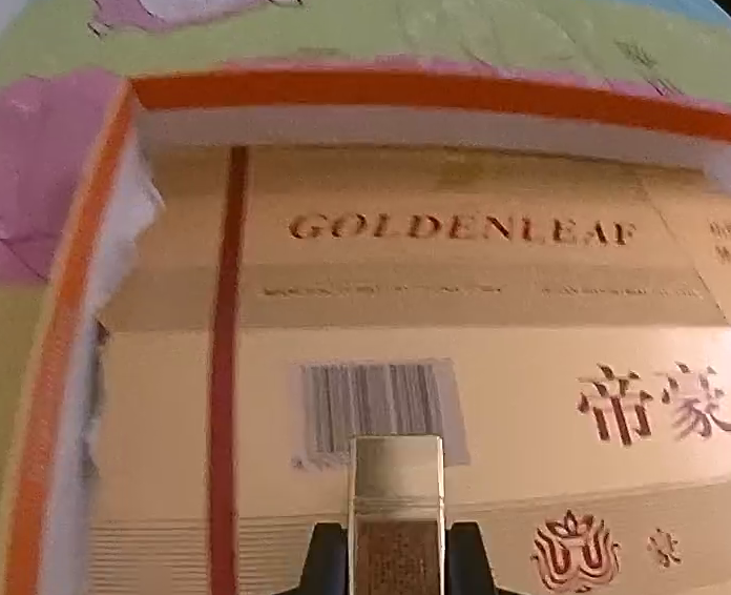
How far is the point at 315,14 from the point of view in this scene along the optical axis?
1.006 feet

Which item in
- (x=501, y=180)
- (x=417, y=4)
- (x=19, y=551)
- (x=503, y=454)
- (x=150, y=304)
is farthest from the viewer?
(x=417, y=4)

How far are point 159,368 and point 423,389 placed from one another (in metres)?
0.066

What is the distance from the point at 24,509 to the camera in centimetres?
10.4

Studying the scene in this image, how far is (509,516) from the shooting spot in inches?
5.39

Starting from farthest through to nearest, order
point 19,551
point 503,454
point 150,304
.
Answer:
point 150,304
point 503,454
point 19,551

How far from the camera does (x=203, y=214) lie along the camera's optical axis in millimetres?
195

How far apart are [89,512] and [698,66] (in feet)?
1.225

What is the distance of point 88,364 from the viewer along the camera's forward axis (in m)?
0.148

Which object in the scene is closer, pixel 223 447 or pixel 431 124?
pixel 223 447

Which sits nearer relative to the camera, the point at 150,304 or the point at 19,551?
the point at 19,551

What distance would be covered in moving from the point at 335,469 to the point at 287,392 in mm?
23

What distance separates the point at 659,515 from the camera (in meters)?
0.139

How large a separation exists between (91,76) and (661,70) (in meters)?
0.286

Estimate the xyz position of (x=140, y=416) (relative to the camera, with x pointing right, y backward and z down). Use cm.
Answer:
(-5.4, -14.5, 2.7)

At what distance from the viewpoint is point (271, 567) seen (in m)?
0.125

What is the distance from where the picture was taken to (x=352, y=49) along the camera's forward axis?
0.924ft

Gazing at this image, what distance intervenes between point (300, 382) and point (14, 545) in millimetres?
78

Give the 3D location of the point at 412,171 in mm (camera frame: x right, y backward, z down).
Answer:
(16, -217, -43)

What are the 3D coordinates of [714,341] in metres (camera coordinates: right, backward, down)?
(0.107, -0.177, 0.011)

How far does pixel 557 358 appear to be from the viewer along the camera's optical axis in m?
0.166

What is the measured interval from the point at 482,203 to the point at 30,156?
0.167 m

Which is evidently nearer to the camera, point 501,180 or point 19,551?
point 19,551
